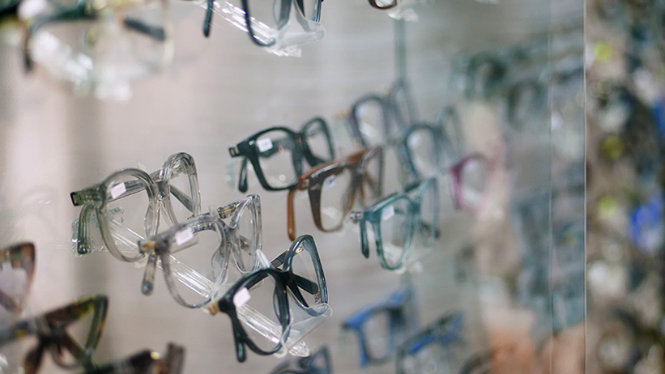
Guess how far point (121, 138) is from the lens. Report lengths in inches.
15.7 in.
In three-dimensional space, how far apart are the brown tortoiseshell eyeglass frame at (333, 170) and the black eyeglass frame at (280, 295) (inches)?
4.5 in.
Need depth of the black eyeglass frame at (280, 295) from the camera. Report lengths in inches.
15.3 in.
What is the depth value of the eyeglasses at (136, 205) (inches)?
14.4 in.
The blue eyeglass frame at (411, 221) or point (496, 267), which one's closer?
The blue eyeglass frame at (411, 221).
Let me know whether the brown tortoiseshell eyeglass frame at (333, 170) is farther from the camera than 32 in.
No.
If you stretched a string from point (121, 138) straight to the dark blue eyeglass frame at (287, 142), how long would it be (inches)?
4.8 in.
